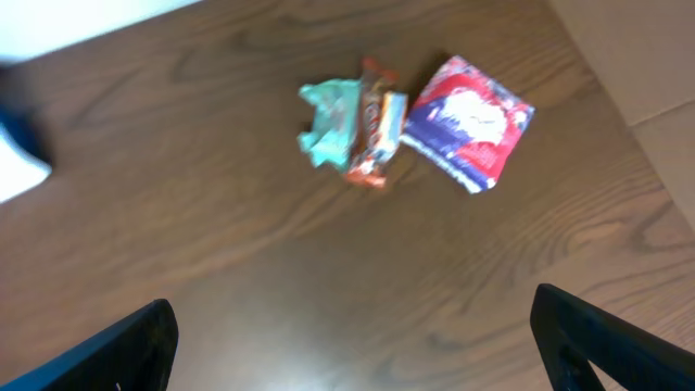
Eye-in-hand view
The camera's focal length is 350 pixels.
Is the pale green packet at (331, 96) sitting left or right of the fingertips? left
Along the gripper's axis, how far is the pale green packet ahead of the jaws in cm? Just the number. 38.1
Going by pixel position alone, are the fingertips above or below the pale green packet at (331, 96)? below
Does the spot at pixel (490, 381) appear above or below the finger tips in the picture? below
